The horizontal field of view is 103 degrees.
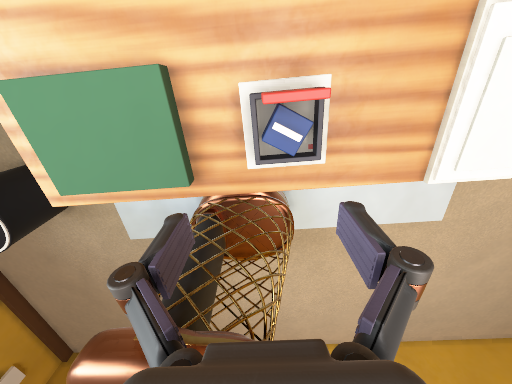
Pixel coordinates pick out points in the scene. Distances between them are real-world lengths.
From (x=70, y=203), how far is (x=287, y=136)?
0.49 meters

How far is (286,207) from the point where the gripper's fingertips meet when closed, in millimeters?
956

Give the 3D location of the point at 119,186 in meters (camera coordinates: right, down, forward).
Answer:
(-0.260, -0.010, 0.388)

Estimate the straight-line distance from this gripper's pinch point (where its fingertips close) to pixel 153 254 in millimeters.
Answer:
66

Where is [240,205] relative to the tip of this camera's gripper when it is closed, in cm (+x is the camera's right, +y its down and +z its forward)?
(-8.8, 5.2, 95.6)

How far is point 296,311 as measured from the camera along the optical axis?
1.83 metres

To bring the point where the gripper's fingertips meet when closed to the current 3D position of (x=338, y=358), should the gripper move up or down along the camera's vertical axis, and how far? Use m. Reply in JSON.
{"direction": "down", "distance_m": 0.026}

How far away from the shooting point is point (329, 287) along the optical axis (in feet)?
5.52

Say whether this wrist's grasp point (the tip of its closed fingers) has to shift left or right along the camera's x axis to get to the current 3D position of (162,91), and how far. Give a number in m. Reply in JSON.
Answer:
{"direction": "left", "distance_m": 0.149}

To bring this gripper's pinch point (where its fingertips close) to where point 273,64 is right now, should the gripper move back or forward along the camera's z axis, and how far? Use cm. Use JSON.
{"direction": "forward", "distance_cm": 18.9}

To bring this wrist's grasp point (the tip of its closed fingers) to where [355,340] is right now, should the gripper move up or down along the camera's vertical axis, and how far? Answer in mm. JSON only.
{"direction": "down", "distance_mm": 29}

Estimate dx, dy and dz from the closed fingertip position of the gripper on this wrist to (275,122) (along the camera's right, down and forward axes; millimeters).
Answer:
(22, -114, 140)

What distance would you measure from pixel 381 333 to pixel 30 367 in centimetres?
315.4

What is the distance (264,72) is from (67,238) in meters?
1.88

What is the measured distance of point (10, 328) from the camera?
68.10 inches

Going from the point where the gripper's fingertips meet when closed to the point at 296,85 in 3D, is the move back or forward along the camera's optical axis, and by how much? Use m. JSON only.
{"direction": "forward", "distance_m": 0.151}

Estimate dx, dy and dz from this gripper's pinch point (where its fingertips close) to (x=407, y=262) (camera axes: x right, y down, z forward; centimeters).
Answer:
(5.6, 0.8, -5.3)

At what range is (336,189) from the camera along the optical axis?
126.3 cm

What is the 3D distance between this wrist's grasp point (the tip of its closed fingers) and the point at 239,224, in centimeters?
103.0

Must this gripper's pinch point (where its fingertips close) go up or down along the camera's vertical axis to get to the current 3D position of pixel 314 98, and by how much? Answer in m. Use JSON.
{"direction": "up", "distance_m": 0.113}
